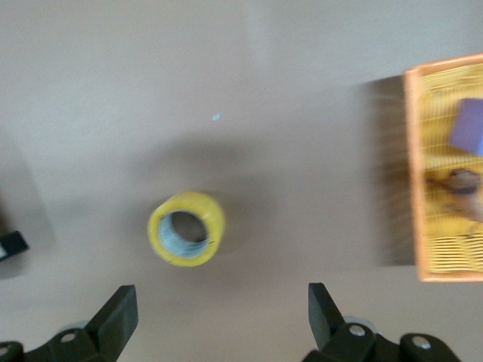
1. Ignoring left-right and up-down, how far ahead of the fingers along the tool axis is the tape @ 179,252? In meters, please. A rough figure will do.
approximately 0.30 meters
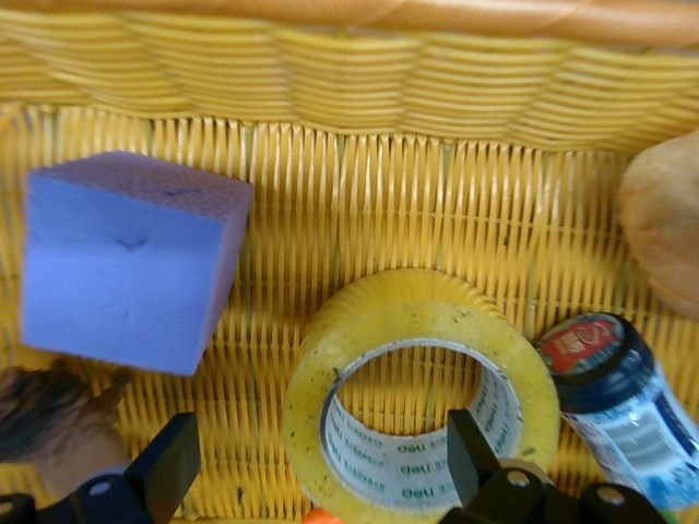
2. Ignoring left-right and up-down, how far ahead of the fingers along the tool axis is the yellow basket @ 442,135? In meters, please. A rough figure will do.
approximately 0.03 meters
